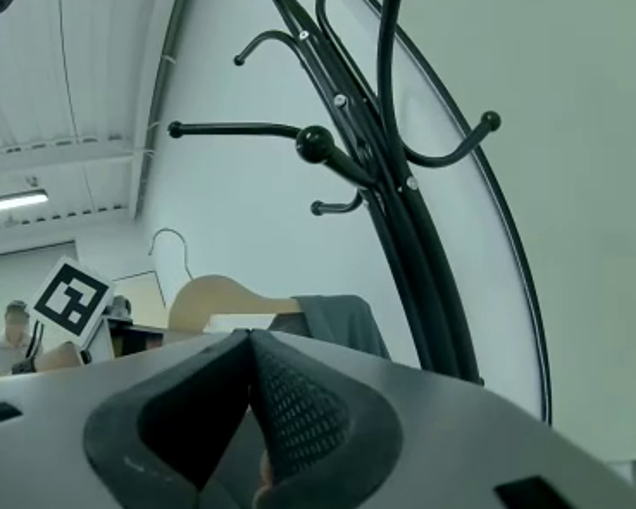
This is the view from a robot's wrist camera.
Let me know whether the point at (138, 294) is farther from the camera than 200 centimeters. Yes.
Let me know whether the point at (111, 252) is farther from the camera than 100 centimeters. Yes.
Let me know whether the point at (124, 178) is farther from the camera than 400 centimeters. No.
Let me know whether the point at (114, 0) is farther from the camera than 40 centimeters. Yes.
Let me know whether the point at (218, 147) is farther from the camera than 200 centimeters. No.
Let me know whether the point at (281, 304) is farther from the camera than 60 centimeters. No.
